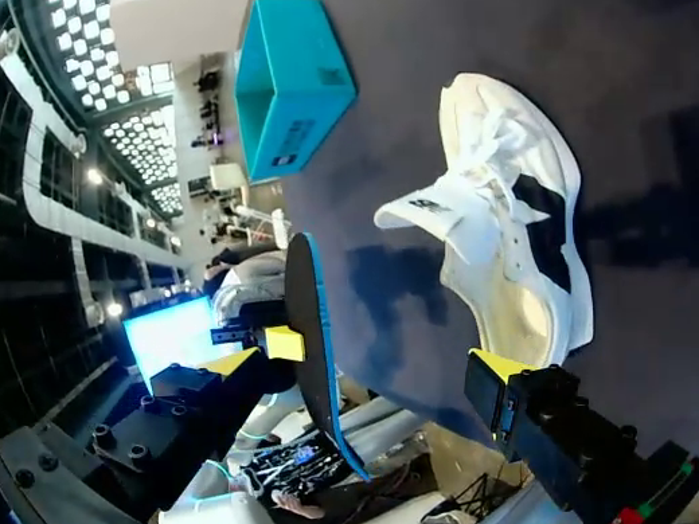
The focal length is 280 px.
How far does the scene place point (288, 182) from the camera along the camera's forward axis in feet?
2.825

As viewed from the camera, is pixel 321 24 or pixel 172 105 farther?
pixel 172 105

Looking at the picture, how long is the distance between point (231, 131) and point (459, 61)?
21.587 ft

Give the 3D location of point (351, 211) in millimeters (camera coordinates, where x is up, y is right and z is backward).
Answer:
(100, 4, -556)

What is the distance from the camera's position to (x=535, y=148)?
17.0 centimetres

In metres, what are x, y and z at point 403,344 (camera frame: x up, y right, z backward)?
(-0.161, 0.104, -0.524)

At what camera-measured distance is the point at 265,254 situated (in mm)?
2622

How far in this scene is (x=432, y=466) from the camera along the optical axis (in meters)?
2.250

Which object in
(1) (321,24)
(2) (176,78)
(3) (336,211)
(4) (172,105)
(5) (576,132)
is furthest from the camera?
(4) (172,105)

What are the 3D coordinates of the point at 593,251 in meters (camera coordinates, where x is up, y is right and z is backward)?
(0.006, 0.215, -0.181)

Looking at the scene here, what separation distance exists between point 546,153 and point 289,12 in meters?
0.518

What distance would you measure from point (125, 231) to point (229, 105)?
4.085 m

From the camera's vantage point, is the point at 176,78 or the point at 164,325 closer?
the point at 164,325

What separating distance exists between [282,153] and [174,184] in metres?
7.380

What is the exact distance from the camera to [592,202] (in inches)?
6.74

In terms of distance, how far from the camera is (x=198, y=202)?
6472mm

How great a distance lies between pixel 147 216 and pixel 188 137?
2299 millimetres

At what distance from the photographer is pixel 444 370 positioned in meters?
0.428

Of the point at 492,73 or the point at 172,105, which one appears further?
the point at 172,105

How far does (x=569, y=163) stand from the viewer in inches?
6.71

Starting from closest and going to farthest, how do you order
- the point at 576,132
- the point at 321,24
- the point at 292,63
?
1. the point at 576,132
2. the point at 292,63
3. the point at 321,24

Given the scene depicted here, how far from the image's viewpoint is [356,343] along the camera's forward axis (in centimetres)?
73.4

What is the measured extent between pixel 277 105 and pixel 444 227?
1.219 ft
